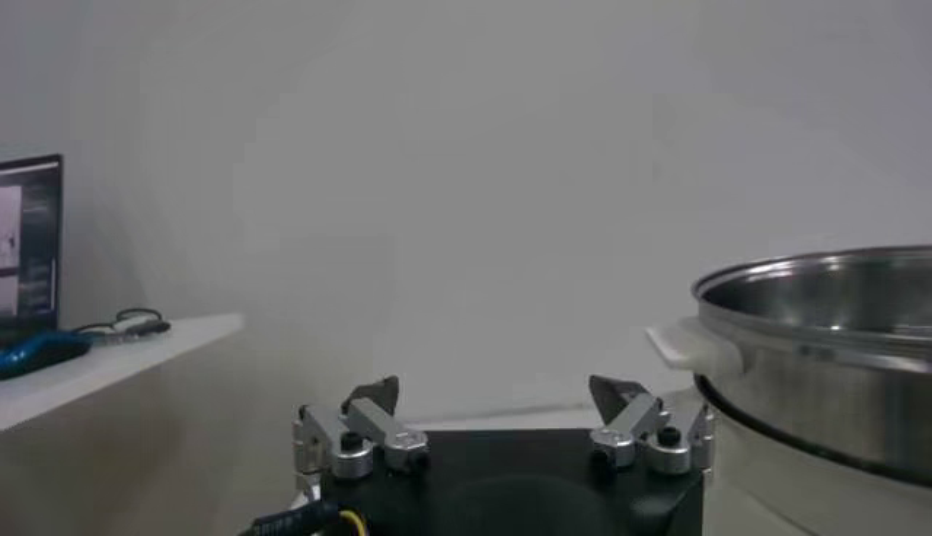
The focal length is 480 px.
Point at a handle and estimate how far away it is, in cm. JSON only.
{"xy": [696, 350], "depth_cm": 31.3}
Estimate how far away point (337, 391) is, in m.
0.740
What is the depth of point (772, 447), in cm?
28.2
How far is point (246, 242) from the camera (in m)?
0.726
